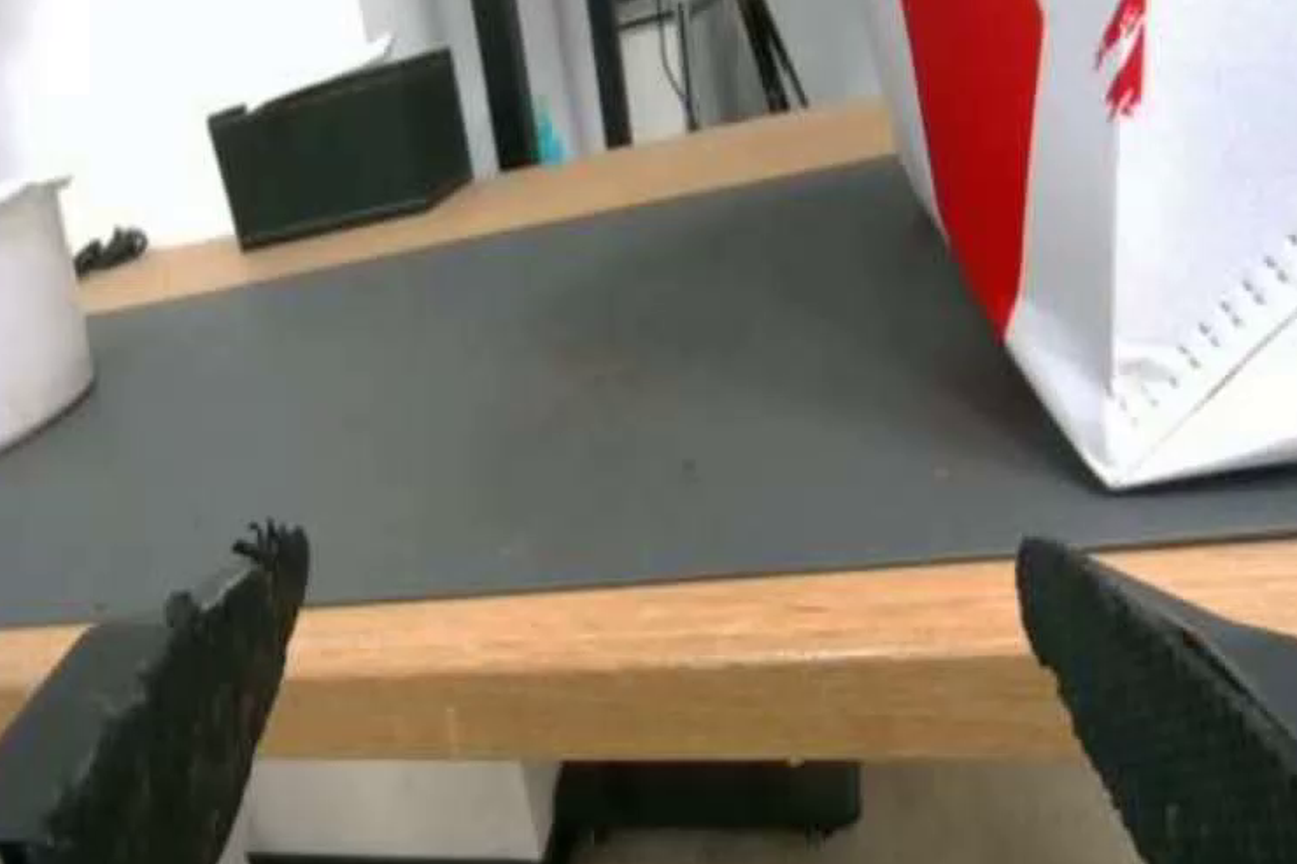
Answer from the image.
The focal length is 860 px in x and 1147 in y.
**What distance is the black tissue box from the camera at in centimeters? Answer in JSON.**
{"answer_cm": 75.9}

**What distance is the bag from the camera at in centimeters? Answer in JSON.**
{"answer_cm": 20.1}

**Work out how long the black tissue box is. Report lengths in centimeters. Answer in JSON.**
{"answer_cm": 22.5}

